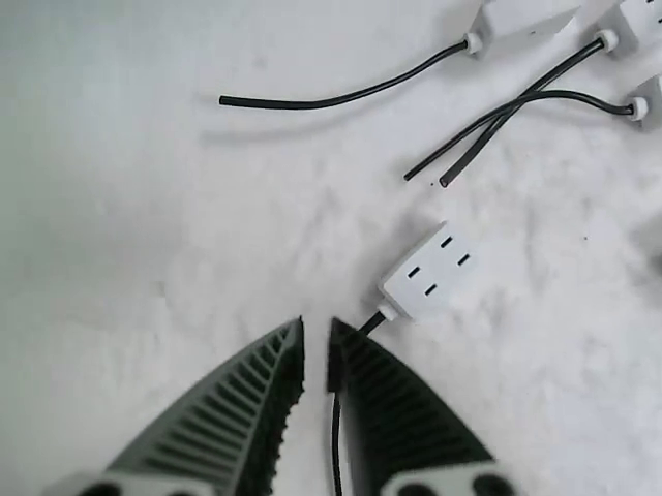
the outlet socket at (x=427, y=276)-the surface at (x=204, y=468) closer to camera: The surface at (x=204, y=468).
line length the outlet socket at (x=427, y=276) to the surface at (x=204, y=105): 135 mm.
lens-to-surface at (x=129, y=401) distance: 233 mm.
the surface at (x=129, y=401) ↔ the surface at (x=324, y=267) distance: 117 mm.
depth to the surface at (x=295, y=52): 225 mm.
